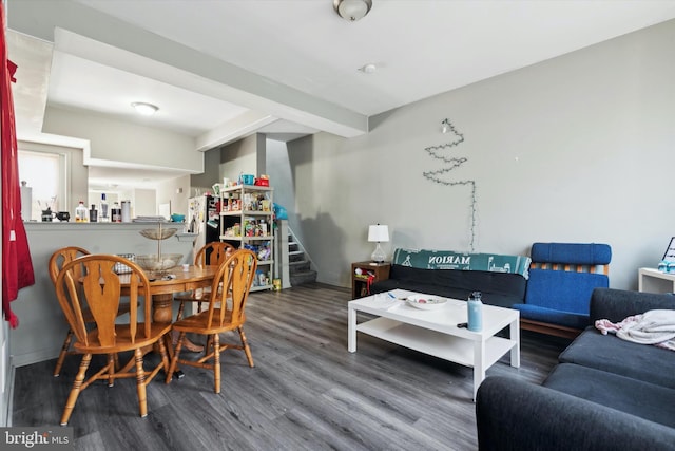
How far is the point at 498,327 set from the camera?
208 centimetres

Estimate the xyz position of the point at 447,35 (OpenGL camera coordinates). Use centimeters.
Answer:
(98, 168, -275)

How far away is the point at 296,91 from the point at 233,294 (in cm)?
274

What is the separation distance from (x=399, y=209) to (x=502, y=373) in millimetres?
2610

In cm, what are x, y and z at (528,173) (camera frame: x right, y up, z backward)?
(207, 56, -336)

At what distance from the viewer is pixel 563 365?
161 cm

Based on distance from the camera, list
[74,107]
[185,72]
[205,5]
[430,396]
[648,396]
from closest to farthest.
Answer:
[648,396], [430,396], [205,5], [185,72], [74,107]

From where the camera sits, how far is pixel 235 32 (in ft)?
8.84

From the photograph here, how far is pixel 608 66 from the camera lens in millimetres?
2904

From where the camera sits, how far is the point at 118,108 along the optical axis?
179 inches

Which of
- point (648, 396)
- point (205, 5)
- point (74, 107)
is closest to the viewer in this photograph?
point (648, 396)

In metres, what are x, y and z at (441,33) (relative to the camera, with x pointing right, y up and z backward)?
(0.91, 1.68, -2.72)

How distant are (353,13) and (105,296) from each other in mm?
2532

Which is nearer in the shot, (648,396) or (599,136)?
(648,396)

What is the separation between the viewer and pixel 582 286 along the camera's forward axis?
283 centimetres

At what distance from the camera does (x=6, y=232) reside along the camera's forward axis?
4.83 ft

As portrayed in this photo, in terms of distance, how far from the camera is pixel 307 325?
333 cm

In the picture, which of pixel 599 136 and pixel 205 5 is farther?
pixel 599 136

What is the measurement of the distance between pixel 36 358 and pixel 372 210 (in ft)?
13.1

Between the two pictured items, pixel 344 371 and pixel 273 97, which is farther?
pixel 273 97

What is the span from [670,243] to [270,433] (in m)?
3.32

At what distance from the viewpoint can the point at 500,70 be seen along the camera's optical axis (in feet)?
11.2

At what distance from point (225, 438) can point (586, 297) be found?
3.09m
